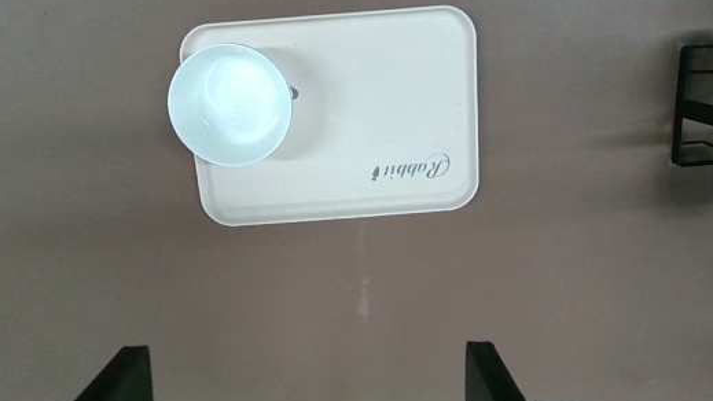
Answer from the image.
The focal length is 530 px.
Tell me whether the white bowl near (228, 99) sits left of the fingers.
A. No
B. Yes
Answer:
B
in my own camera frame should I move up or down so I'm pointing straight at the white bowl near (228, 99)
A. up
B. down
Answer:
A
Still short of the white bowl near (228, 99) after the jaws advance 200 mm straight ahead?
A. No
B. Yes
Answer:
B
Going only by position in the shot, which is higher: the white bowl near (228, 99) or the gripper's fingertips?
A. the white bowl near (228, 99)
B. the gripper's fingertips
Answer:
A
